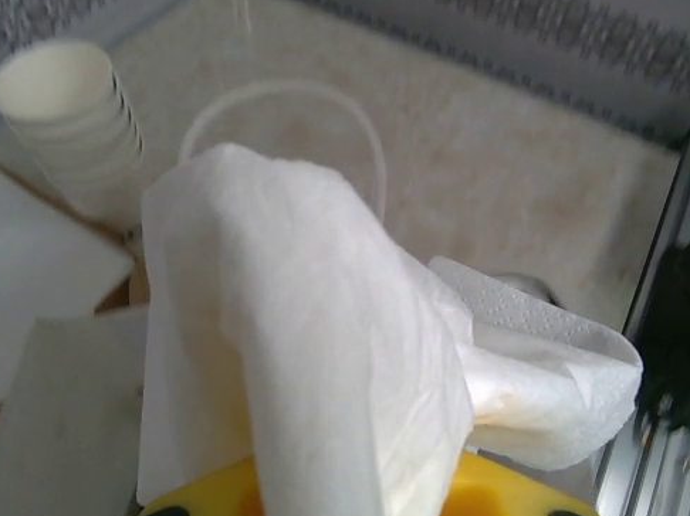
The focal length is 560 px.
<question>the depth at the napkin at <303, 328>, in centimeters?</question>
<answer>6 cm</answer>
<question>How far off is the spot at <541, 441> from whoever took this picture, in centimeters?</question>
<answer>10 cm</answer>
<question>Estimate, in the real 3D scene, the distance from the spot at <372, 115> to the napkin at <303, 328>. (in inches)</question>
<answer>26 in</answer>
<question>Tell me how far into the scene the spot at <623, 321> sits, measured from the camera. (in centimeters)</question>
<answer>54 cm</answer>
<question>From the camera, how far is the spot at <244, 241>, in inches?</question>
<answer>3 in</answer>
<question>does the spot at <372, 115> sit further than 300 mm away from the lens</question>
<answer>yep</answer>
